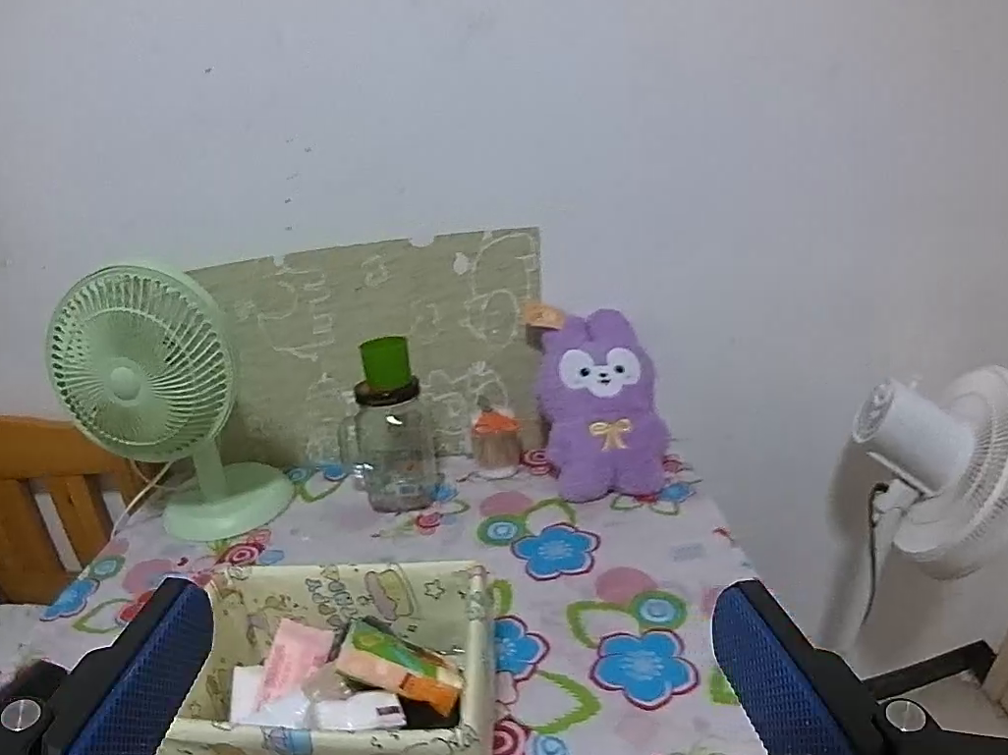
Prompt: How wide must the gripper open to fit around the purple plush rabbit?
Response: ~4.9 inches

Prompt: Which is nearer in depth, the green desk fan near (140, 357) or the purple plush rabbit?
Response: the green desk fan

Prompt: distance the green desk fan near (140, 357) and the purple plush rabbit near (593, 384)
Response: ~18.7 inches

